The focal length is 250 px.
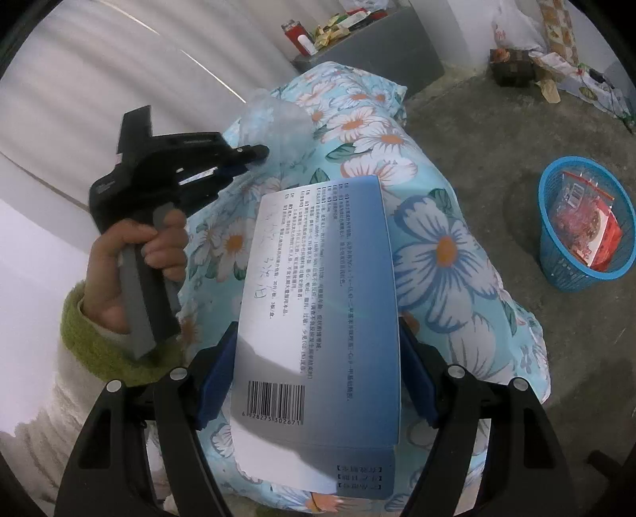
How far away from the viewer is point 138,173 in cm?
13.3

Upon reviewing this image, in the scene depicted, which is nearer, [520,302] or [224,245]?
[224,245]

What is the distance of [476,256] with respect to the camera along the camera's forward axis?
0.109 m

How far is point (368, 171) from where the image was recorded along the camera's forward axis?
16.6 centimetres

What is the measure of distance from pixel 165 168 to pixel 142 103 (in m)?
1.160

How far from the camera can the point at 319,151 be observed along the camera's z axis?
0.212 metres

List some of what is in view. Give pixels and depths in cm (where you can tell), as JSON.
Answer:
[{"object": "printed box", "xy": [318, 330], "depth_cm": 9.4}, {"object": "blue basket", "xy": [584, 223]}]

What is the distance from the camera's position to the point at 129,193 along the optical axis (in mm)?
134

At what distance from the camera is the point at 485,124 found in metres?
0.601

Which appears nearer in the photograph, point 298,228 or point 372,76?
point 298,228

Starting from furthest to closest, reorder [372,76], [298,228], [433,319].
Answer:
[372,76] → [298,228] → [433,319]

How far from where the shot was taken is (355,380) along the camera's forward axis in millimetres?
80

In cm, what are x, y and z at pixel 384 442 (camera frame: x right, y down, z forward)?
(2.4, 6.1, 6.6)

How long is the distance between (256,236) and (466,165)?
75.2cm

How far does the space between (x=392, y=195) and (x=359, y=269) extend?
69 millimetres

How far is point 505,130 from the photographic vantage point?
547 millimetres

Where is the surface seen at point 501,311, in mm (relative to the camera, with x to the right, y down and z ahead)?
(92, 24, 94)

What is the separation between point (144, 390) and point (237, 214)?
0.638 ft
